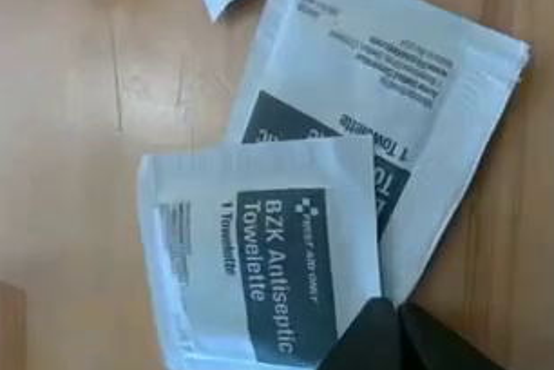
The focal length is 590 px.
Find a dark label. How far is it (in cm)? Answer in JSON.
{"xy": [283, 238], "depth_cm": 11.7}
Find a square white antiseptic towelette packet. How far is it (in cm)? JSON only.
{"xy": [372, 66], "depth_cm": 10.9}
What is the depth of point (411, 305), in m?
0.10
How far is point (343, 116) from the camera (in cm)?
11.2
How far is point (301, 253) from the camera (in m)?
0.12
